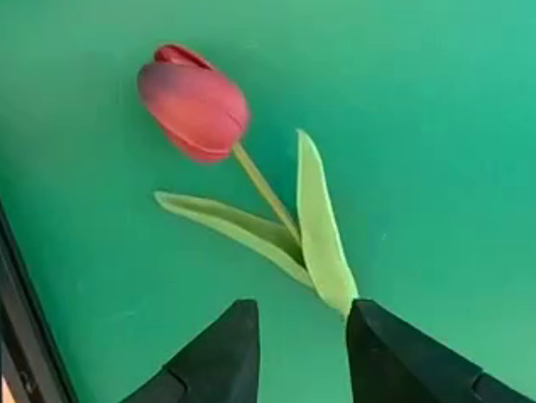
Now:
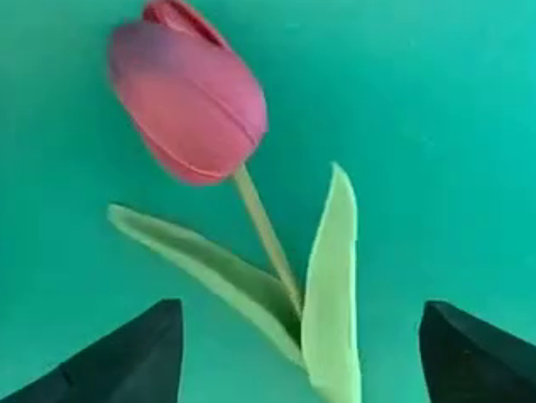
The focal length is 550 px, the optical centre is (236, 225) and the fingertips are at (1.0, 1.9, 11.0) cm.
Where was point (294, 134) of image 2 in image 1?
[269, 114]
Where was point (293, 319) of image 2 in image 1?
[297, 249]
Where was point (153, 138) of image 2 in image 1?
[176, 133]
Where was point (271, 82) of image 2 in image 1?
[249, 83]
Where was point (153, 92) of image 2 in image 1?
[171, 105]
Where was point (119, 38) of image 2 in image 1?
[142, 74]
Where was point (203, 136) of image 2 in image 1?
[209, 128]
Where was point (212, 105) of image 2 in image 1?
[211, 107]
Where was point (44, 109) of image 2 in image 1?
[101, 131]
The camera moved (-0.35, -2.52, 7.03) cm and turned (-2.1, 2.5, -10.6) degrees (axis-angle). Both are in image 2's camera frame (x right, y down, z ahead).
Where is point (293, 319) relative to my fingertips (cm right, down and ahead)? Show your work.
Same point in image 1: (297, 249)
Lens distortion: small
Without the rotation = (297, 249) rotated by (2.1, -2.5, 10.6) degrees = (269, 237)
Disparity in y = 237 − 319 = -82 px
Pixels from centre = 237 − 225 = 12 px
Depth = (focal length × move down − pixels from centre × move ahead) / disparity = (550 × (-2.52) − 12 × 7.03) / (-82) = (-1386 − 84.36) / (-82) = -1470.36 / (-82) = 17.9 cm
Right of the camera = (x − centre x) × depth / focal length = (293 − 236) × 17.9 / 550 = 1.9 cm
Down from the camera = (y − centre y) × depth / focal length = (319 − 225) × 17.9 / 550 = 3.1 cm
From the fingertips = (right, down, depth) − fingertips = (1.9, 3.1, 17.9) − (1.0, 1.9, 11.0) = (0.9, 1.2, 6.9) cm
Is that point where the fingertips would close? no
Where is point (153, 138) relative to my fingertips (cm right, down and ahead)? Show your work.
Same point in image 1: (176, 133)
Lens distortion: small
Without the rotation = (176, 133) rotated by (2.1, -2.5, 10.6) degrees = (171, 100)
Disparity in y = 100 − 138 = -38 px
Pixels from centre = 100 − 225 = -125 px
Depth = (focal length × move down − pixels from centre × move ahead) / disparity = (550 × (-2.52) − (-125) × 7.03) / (-38) = (-1386 − (-878.75)) / (-38) = -507.25 / (-38) = 13.3 cm
Right of the camera = (x − centre x) × depth / focal length = (153 − 236) × 13.3 / 550 = -2.0 cm
Down from the camera = (y − centre y) × depth / focal length = (138 − 225) × 13.3 / 550 = -2.1 cm
From the fingertips = (right, down, depth) − fingertips = (-2.0, -2.1, 13.3) − (1.0, 1.9, 11.0) = (-3.0, -4.0, 2.3) cm
Is that point where the fingertips would close? no
